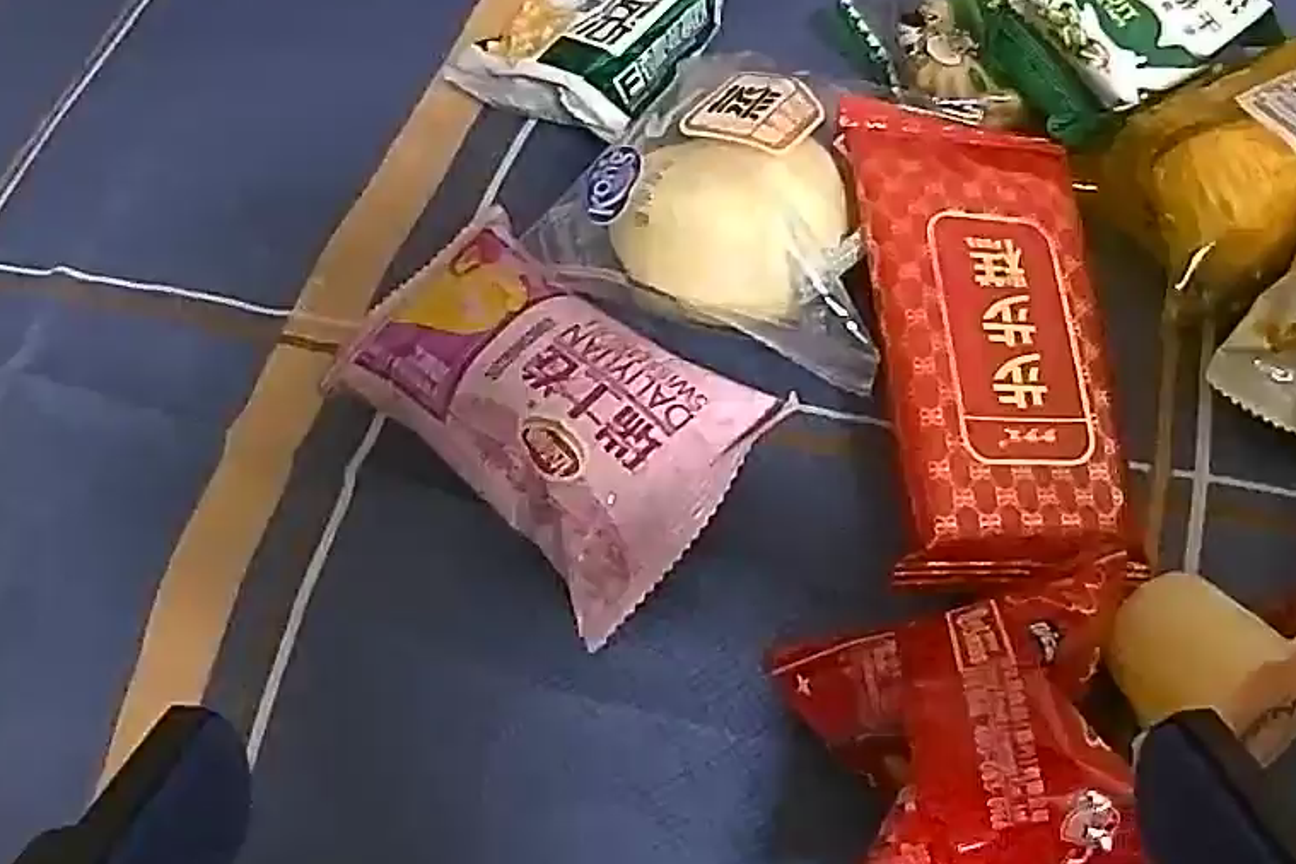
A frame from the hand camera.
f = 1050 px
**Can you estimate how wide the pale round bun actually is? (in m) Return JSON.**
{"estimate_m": 0.051}

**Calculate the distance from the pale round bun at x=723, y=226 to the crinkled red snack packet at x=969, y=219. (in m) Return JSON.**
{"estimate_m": 0.057}

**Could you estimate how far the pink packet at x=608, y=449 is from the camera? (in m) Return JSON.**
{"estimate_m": 0.210}

